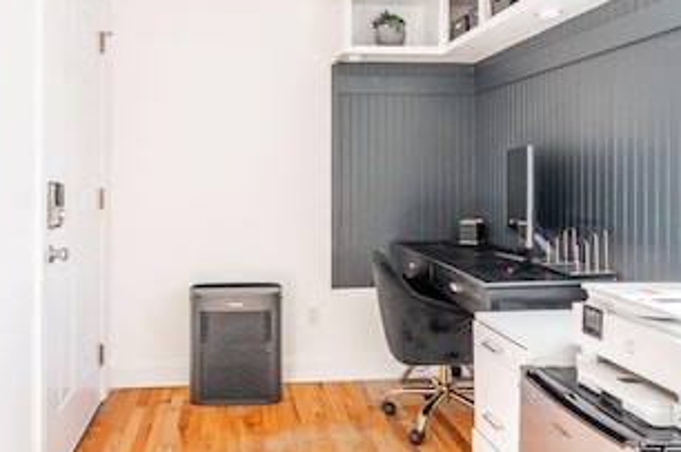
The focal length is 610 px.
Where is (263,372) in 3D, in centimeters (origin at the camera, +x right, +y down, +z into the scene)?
(-45, 82, 344)

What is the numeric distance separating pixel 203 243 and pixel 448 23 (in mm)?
1920

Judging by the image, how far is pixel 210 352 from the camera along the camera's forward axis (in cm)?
338

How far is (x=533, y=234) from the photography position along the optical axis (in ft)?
10.0

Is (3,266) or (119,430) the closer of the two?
(3,266)

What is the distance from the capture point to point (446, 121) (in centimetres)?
396

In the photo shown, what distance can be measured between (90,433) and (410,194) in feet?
7.53

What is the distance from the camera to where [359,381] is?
3868 mm

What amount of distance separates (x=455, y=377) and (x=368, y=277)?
0.81 m

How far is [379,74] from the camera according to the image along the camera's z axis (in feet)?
12.6

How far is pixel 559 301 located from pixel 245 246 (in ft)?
6.12

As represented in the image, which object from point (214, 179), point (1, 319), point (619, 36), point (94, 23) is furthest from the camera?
point (214, 179)

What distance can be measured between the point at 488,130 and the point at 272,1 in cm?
153

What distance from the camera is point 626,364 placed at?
1631 millimetres

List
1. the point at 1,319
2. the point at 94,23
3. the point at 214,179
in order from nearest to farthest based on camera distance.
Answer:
the point at 1,319 < the point at 94,23 < the point at 214,179

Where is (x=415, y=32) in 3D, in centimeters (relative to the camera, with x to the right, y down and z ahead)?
(44, -120, 383)

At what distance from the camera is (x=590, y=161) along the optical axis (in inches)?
111

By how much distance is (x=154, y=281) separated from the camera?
11.8 feet

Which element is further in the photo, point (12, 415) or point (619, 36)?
point (619, 36)

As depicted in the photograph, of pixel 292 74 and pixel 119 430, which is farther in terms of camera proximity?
pixel 292 74

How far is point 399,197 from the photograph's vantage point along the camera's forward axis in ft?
12.8

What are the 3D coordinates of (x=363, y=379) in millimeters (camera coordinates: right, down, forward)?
(117, 948, 3895)

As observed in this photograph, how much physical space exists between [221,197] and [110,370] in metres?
1.22
